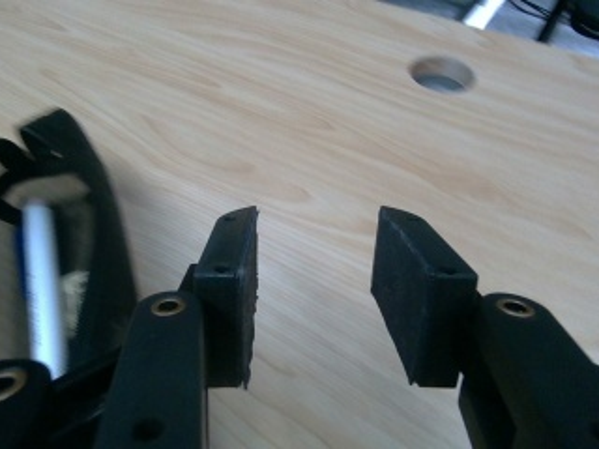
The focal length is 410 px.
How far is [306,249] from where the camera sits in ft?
0.729

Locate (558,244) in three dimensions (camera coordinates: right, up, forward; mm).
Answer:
(141, -11, 228)

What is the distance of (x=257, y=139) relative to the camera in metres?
0.275

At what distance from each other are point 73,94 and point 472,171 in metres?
0.294

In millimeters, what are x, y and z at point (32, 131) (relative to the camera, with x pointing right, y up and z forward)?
(-129, 45, 189)

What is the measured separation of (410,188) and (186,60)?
21.4cm

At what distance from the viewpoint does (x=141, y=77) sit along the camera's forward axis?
1.043 ft

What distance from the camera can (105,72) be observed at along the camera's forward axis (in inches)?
12.68

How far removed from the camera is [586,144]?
0.904ft

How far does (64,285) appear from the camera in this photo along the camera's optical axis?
19.8 centimetres

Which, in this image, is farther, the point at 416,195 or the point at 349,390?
the point at 416,195

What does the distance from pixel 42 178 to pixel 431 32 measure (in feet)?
1.076

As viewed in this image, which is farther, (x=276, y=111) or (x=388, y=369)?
(x=276, y=111)

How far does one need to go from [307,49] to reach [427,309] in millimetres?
313

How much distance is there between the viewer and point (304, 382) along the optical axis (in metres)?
0.181

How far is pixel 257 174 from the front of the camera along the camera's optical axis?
0.256 m
